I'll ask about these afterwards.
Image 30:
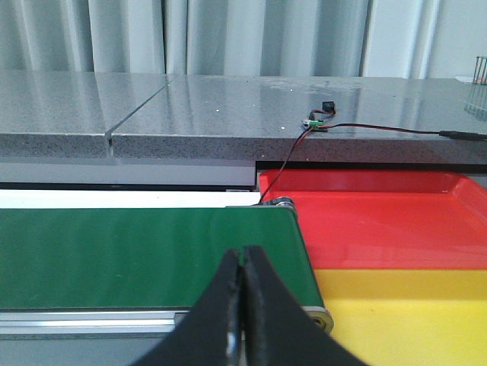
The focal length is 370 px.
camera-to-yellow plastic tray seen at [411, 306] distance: 36.9cm
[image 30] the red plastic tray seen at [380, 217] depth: 52.7cm
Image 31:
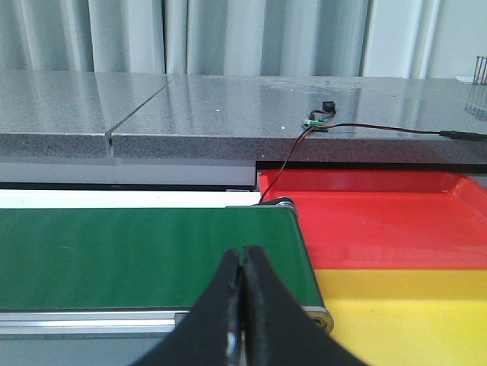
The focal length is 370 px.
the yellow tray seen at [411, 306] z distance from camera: 36.8cm
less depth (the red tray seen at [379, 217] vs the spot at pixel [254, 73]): the red tray seen at [379, 217]
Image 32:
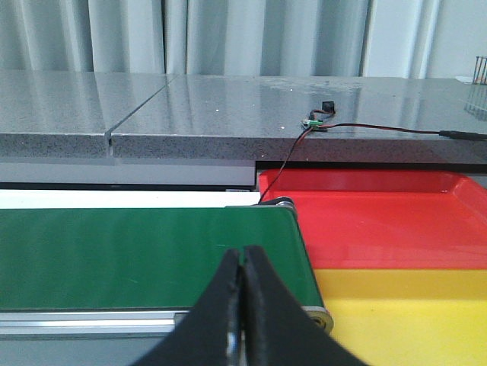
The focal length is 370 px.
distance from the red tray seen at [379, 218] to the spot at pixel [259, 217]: 21.9cm
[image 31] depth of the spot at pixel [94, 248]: 33.9cm
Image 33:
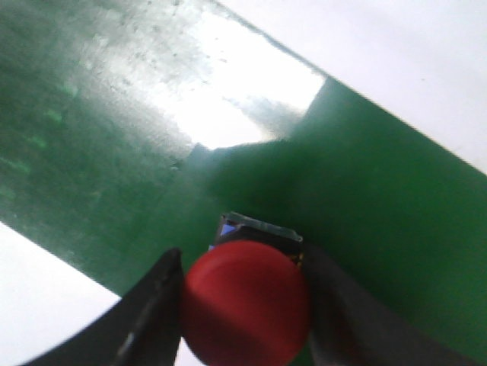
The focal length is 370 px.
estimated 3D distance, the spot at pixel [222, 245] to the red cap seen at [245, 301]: 1.5cm
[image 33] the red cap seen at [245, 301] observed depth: 9.0cm
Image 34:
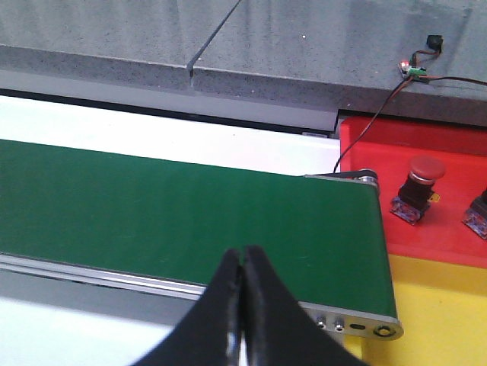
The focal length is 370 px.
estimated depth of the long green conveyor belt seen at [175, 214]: 35.7cm
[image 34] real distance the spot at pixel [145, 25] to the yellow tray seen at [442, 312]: 61.1cm
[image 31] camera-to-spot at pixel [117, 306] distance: 27.5cm
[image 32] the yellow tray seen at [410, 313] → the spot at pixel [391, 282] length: 3.1cm
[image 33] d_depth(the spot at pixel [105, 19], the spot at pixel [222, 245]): 8.6cm
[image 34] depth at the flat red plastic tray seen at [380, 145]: 56.4cm
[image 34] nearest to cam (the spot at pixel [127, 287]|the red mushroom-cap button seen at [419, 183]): the spot at pixel [127, 287]
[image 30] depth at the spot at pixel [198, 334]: 7.0cm
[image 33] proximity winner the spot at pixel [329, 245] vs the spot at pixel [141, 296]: the spot at pixel [141, 296]
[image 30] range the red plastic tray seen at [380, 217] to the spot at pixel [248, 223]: 24.0cm
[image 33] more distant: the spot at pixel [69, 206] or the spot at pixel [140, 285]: the spot at pixel [69, 206]
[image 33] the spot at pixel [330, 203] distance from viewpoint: 18.4cm
